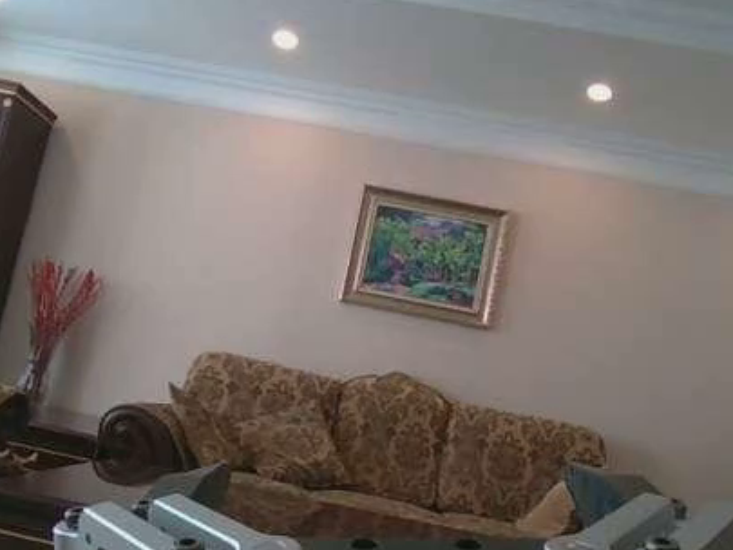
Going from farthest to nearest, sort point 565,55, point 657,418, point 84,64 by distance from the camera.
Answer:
point 84,64, point 657,418, point 565,55

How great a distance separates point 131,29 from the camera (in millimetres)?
3761

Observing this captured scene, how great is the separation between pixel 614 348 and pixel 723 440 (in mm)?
705

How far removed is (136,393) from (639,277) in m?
2.70

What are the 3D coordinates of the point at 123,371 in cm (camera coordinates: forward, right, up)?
(370.0, -128.0, -51.3)

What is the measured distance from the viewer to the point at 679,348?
3.63m

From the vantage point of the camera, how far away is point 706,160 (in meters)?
3.81

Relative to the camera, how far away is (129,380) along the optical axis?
12.110ft

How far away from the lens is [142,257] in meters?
3.82

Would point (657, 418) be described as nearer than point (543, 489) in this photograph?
No

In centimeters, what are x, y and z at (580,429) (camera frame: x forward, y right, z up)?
(330.5, 100.5, -73.2)

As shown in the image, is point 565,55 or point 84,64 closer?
point 565,55

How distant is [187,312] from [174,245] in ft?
1.23

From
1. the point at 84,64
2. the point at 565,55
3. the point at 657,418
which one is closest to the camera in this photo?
the point at 565,55

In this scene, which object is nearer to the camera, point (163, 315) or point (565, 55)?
point (565, 55)

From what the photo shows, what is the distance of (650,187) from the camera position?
380.8cm

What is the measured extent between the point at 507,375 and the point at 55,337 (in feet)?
7.66

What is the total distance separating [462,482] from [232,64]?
8.260 ft

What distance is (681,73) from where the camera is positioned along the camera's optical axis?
123.10 inches

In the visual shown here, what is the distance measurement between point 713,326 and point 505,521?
156.1cm

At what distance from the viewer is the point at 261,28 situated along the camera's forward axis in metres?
3.49

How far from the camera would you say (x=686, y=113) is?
3.46 meters

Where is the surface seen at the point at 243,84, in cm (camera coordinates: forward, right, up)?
(396.9, -68.2, 105.2)
